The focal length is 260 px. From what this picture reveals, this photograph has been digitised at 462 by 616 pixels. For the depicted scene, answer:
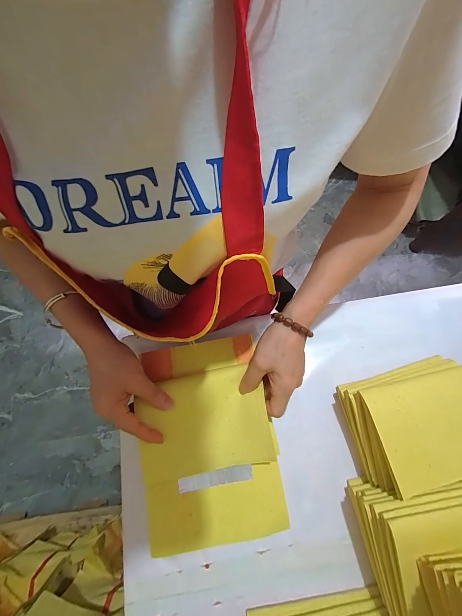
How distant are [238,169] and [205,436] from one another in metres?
0.28

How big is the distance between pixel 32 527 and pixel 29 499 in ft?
0.46

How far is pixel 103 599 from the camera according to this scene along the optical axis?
594 mm

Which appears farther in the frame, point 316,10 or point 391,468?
point 391,468

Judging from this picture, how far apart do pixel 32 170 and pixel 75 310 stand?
18.1cm

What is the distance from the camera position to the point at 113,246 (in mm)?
165

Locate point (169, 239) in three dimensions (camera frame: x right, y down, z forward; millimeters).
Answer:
(-39, -44, 168)

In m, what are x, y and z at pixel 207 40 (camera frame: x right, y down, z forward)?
(-0.010, -0.118, 0.117)

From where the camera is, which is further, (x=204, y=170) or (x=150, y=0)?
(x=204, y=170)

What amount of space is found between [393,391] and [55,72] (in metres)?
0.39

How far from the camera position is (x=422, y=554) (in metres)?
0.25

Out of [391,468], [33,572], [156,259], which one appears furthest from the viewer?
[33,572]

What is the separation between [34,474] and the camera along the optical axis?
1144 mm

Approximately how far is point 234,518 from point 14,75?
40.0 cm

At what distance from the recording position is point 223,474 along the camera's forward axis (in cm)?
31.1

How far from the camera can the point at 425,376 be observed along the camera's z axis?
31.9 centimetres

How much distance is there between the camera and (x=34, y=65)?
0.374ft

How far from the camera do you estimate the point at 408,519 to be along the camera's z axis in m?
0.26

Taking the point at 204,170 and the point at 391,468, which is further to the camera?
the point at 391,468

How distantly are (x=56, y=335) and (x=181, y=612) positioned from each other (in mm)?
1356

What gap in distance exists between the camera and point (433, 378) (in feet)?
1.04

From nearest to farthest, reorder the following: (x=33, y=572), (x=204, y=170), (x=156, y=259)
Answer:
(x=204, y=170) → (x=156, y=259) → (x=33, y=572)

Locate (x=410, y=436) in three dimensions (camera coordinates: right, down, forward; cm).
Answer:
(20.2, 14.5, 29.7)
